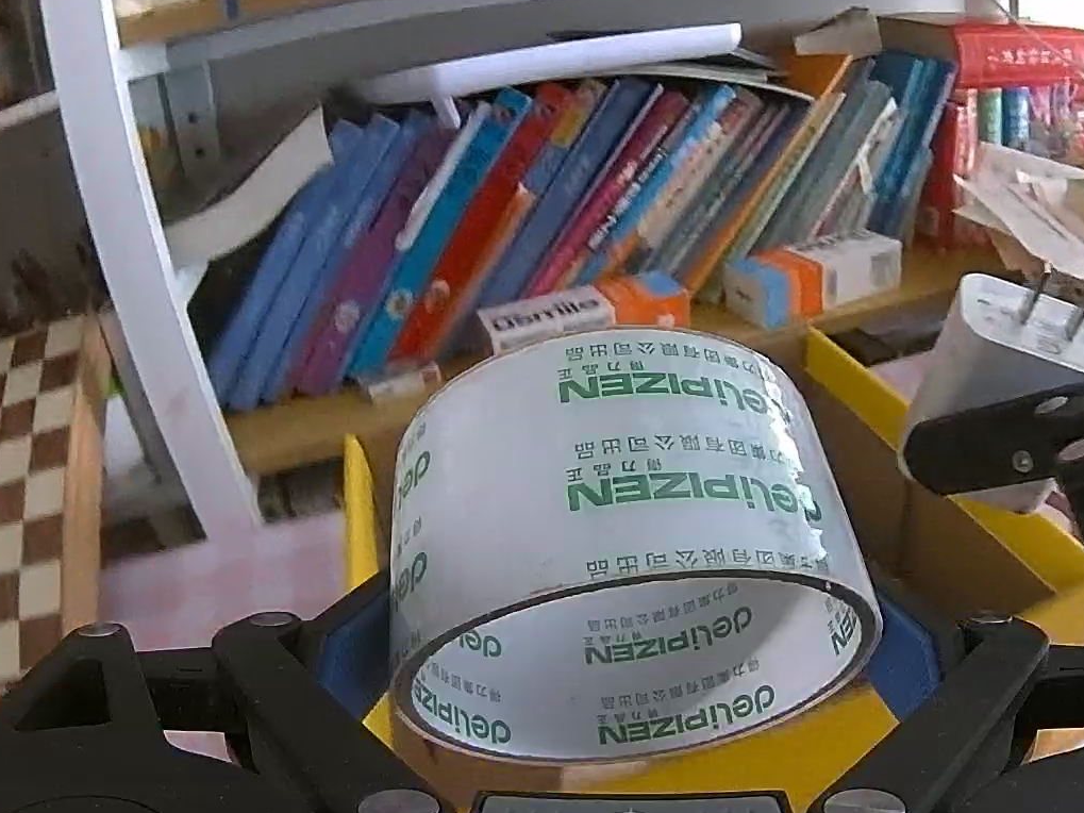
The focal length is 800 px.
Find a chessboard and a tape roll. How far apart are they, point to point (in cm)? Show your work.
Chessboard: at (7, 579), depth ≈ 32.4 cm
Tape roll: at (629, 560), depth ≈ 9.3 cm
Offset in the image plane ≈ 35.3 cm
Depth offset = 32.4 - 9.3 = 23.1 cm
Straight-line distance = √(offset in the image plane² + depth offset²) = √(35.3² + 23.1²) = 42.2 cm
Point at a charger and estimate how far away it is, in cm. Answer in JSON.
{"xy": [1006, 338], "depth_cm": 16.2}
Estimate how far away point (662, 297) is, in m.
0.56
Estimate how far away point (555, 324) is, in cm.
53.8
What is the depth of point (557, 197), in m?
0.56
